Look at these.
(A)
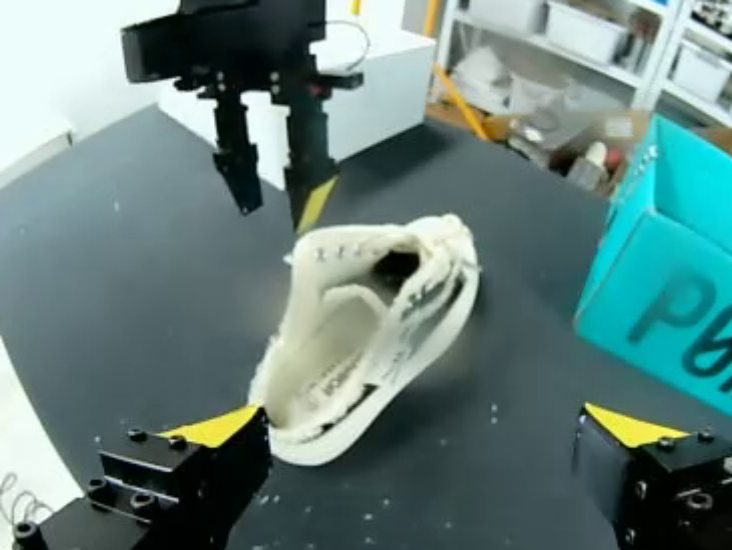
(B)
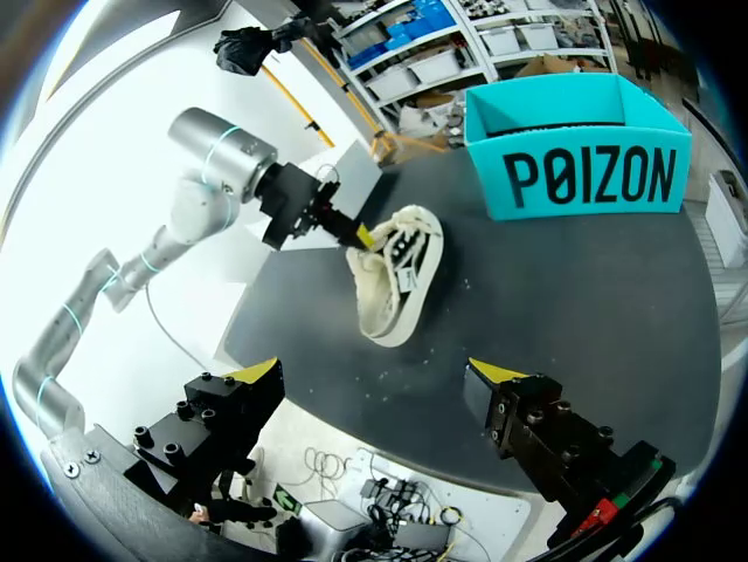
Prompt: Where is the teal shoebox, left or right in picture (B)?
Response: right

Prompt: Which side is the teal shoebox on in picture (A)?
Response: right

